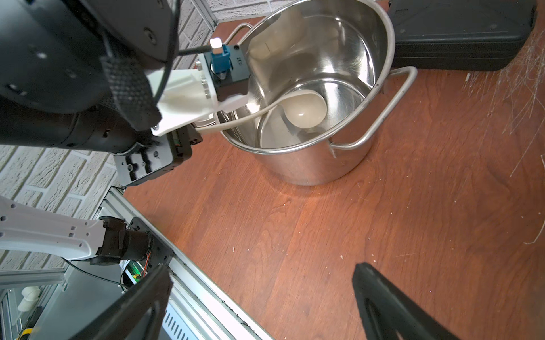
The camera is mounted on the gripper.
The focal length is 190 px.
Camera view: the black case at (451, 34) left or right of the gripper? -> Right.
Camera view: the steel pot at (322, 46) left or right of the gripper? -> Right.
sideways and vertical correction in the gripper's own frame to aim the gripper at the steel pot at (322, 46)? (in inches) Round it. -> 4 in to the right and 5 in up.
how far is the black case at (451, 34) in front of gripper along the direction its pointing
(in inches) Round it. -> ~11 in.
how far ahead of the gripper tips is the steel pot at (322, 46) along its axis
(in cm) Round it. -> ~36 cm.
